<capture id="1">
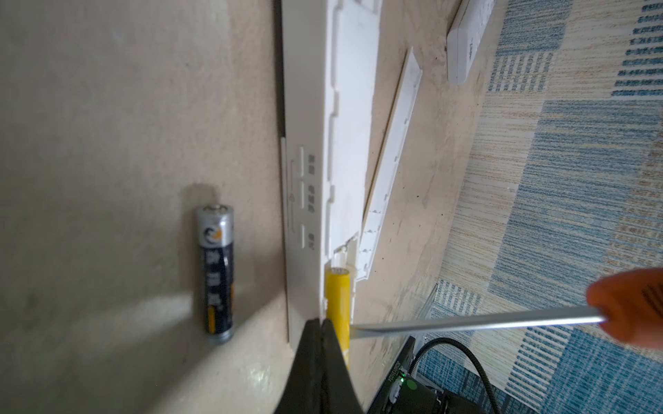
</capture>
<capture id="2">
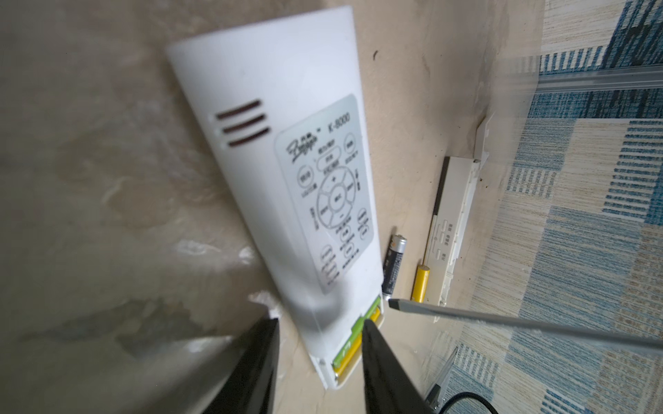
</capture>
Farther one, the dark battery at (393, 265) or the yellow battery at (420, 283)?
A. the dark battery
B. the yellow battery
B. the yellow battery
